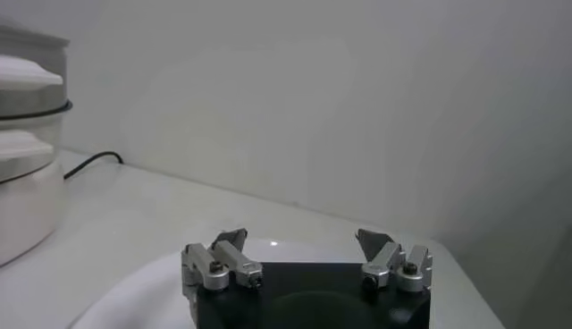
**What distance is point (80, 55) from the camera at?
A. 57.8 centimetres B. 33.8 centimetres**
A. 57.8 centimetres

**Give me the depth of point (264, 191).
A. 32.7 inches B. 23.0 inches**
B. 23.0 inches

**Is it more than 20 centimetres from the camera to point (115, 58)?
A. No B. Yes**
B. Yes

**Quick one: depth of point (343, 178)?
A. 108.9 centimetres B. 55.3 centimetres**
B. 55.3 centimetres

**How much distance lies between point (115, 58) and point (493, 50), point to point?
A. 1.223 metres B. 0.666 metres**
B. 0.666 metres

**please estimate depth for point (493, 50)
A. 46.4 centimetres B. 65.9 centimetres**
A. 46.4 centimetres

